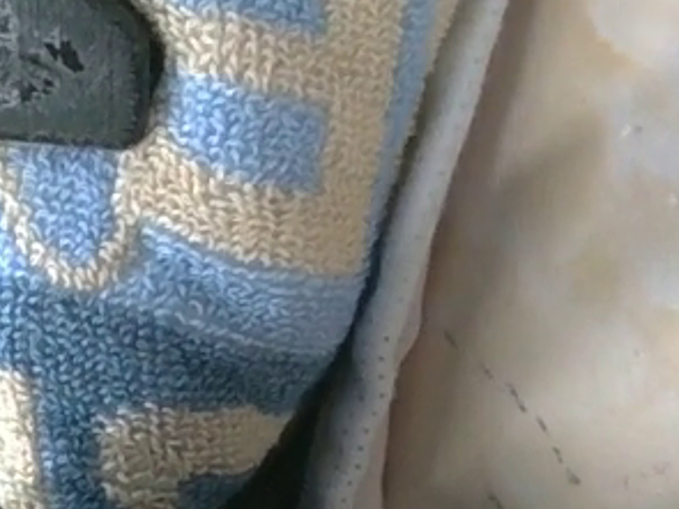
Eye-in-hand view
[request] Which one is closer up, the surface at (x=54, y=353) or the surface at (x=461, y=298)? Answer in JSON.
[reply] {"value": "surface at (x=54, y=353)"}
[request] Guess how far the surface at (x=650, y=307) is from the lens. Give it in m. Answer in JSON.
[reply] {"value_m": 0.102}
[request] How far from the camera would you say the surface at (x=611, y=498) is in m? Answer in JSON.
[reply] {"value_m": 0.106}
